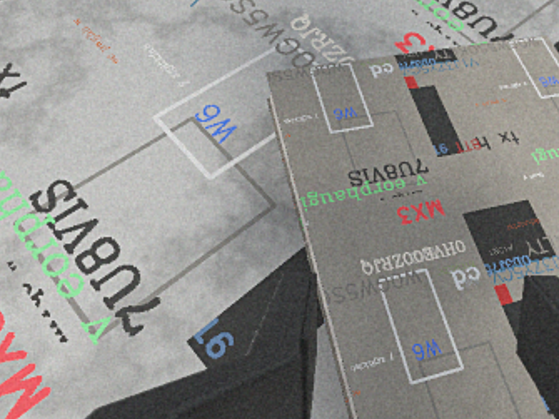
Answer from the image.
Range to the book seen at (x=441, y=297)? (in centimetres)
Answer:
I'd estimate 19.2 centimetres.
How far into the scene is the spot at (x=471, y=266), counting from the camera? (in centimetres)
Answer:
I'd say 19.7 centimetres.
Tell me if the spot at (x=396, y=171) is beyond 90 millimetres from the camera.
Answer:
yes
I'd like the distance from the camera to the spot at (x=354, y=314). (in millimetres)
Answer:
That's 189 millimetres.
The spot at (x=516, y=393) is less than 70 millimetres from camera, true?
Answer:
no
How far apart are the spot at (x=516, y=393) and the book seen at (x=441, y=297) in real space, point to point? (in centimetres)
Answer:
Roughly 4.3 centimetres.
